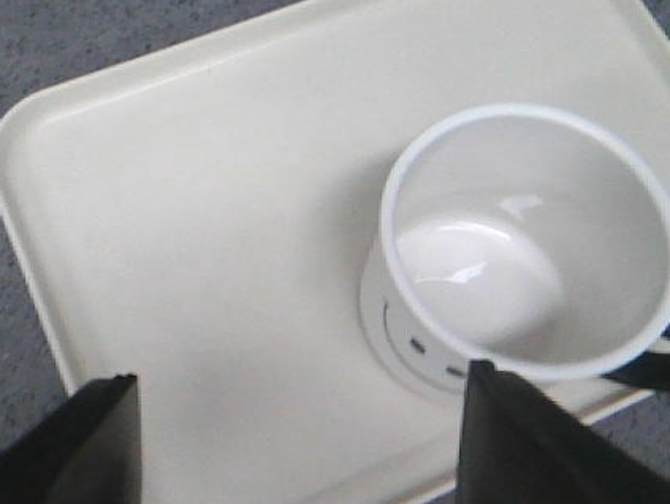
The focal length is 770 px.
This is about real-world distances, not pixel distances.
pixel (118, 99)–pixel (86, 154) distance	0.029 m
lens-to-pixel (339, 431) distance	0.304 m
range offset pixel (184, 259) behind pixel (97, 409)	0.220 m
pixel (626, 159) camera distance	0.255 m
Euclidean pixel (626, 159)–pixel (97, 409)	0.205 m
